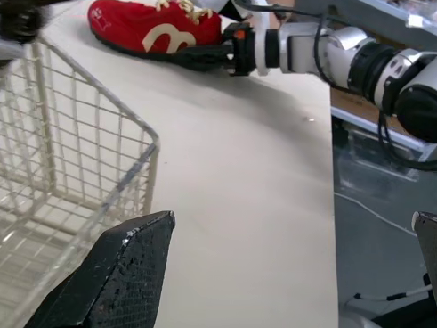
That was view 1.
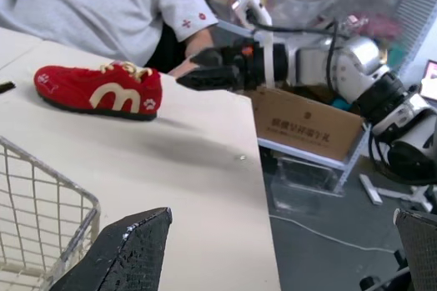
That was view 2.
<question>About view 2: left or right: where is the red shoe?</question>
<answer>Left.</answer>
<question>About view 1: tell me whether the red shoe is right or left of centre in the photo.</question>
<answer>Left.</answer>
